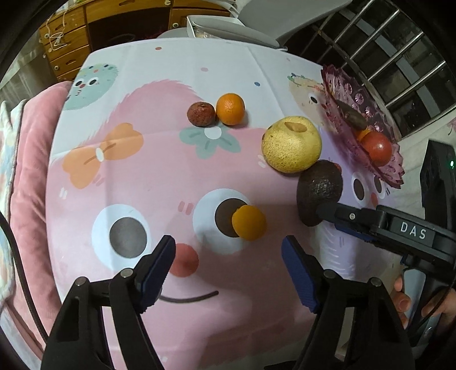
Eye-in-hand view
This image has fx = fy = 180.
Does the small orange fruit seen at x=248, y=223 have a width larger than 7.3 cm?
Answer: No
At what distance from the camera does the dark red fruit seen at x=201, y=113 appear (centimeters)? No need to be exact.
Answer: Roughly 18 cm
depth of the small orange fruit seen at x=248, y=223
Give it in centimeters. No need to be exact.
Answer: Roughly 16 cm
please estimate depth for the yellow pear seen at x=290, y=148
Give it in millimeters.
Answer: Roughly 161 mm
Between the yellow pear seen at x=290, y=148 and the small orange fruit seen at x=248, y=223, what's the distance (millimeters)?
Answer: Roughly 84 mm
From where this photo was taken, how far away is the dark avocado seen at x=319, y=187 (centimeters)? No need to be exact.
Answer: Roughly 17 cm
